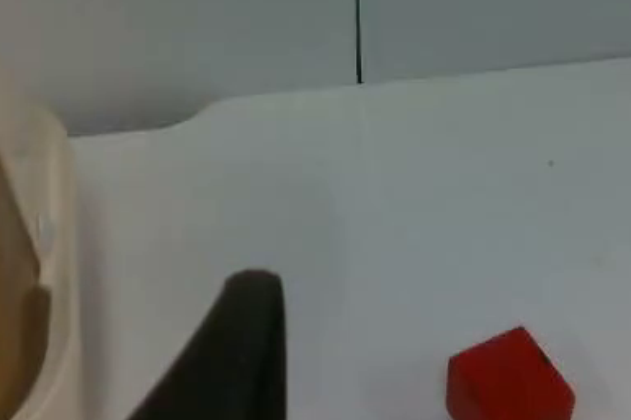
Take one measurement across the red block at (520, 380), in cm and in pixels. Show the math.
Real size ≈ 6.5 cm
Edges: (447, 380), (564, 380)
Size in pixels = 564 - 447 = 117 px
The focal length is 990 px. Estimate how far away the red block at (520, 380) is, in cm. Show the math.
Distance from the camera = focal length × real size / size in pixels = 990 × 6.5 / 117 = 55.0 cm
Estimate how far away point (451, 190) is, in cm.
72.2
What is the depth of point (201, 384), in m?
0.087
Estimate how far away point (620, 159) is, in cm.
74.2
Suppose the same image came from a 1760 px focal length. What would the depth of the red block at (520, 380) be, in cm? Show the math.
Distance from the camera = focal length × real size / size in pixels = 1760 × 6.5 / 117 = 97.8 cm
